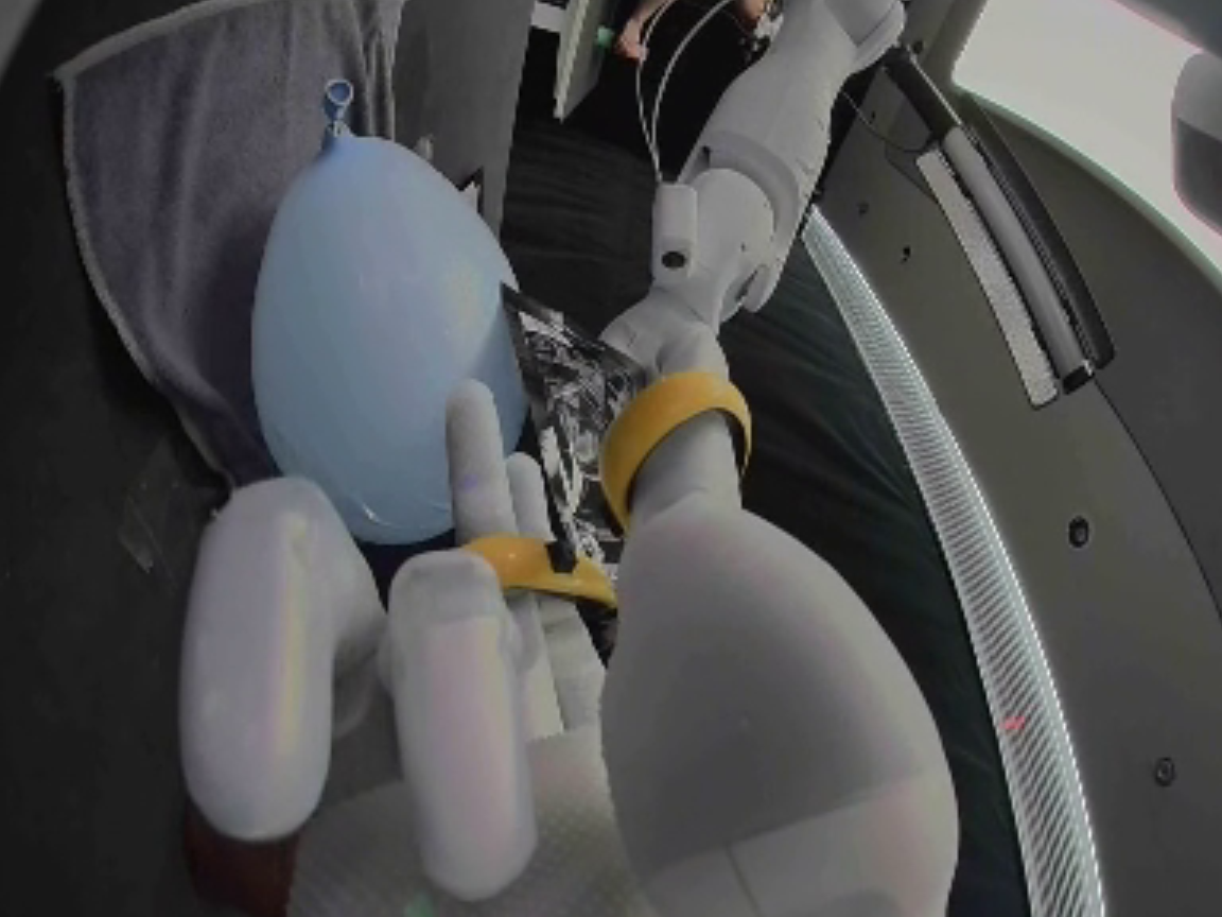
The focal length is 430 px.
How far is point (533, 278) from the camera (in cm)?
127.6
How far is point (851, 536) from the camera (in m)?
1.29
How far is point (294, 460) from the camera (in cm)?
16.5
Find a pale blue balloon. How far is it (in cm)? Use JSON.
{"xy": [377, 284], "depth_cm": 15.4}
